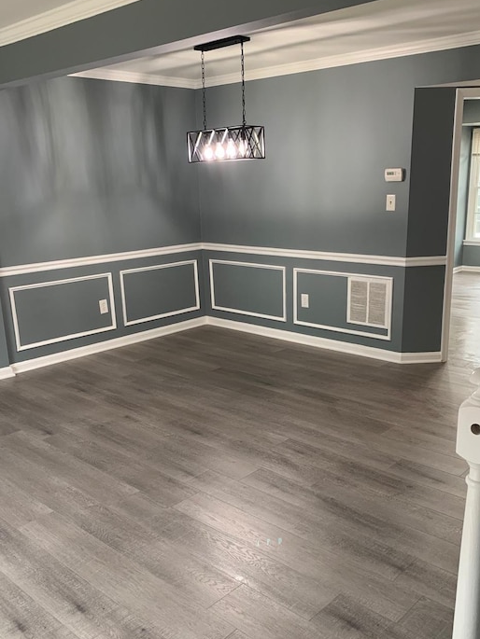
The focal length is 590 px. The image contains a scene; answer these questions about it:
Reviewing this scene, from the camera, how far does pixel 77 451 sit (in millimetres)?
3569

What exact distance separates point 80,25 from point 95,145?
7.16 ft

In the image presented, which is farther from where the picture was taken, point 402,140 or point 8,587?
point 402,140

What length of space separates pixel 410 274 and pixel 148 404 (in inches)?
93.3

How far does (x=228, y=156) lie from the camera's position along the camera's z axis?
15.1ft

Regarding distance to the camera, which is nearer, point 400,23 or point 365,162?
point 400,23

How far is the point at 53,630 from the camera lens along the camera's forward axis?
2.12 meters

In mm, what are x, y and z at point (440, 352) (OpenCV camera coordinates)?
(1704, 279, 5027)

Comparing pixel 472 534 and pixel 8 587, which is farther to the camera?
pixel 8 587

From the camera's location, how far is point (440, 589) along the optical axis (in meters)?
2.27

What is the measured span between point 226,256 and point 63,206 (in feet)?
5.76

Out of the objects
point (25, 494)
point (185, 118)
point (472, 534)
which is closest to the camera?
point (472, 534)

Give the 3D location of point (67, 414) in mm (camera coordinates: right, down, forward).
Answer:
(-1213, 671, 4142)

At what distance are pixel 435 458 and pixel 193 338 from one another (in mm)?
3162

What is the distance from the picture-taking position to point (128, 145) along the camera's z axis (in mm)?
5599

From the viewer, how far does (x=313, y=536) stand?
2.64 meters

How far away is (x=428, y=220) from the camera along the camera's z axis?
4.82 metres

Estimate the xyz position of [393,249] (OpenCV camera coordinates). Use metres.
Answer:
(1.27, -0.58, 4.92)

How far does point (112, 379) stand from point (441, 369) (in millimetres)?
2700

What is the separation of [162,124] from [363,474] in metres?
4.06

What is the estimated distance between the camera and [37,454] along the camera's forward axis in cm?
353

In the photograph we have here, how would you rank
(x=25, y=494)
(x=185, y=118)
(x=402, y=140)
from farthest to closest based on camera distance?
1. (x=185, y=118)
2. (x=402, y=140)
3. (x=25, y=494)

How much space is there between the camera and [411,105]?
15.1 feet
